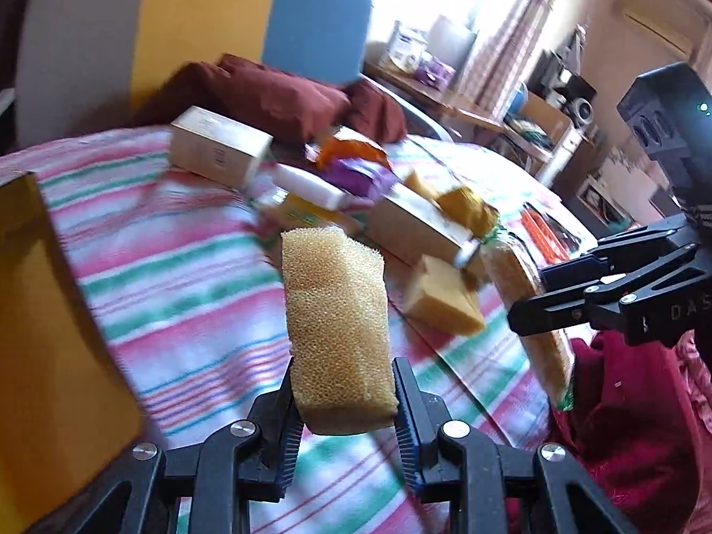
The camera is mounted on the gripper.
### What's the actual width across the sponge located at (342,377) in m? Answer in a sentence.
The sponge located at (342,377) is roughly 0.029 m across.

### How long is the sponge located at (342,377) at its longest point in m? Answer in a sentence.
From one end to the other, the sponge located at (342,377) is roughly 0.064 m.

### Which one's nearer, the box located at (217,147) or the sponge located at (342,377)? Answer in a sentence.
Between the box located at (217,147) and the sponge located at (342,377), the one closer to the camera is the sponge.

